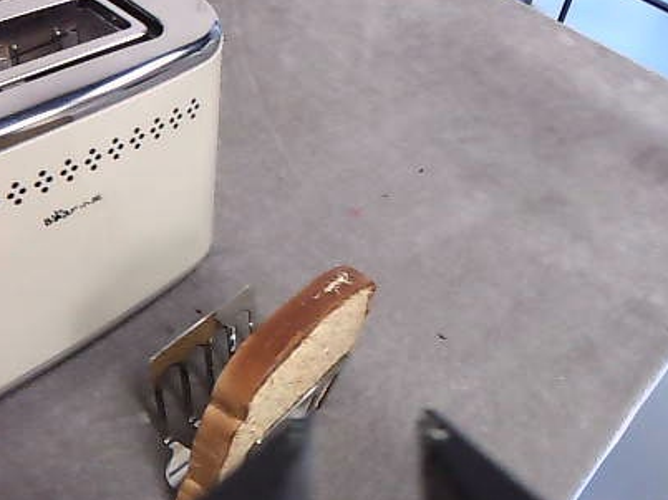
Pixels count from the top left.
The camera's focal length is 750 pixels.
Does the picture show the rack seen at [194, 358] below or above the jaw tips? Above
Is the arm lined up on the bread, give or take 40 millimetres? No
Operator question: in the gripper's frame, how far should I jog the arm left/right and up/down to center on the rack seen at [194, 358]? Left: 107 millimetres, down: 134 millimetres
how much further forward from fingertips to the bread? 179 millimetres
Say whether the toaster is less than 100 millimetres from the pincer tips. No
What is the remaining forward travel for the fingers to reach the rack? 305 millimetres
